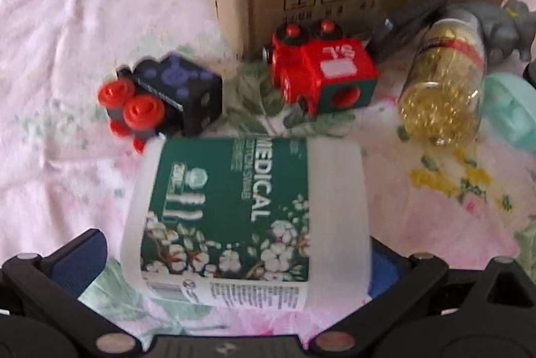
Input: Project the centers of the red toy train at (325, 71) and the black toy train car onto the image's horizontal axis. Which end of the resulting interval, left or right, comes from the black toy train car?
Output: left
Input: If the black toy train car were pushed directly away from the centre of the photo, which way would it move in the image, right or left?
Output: left
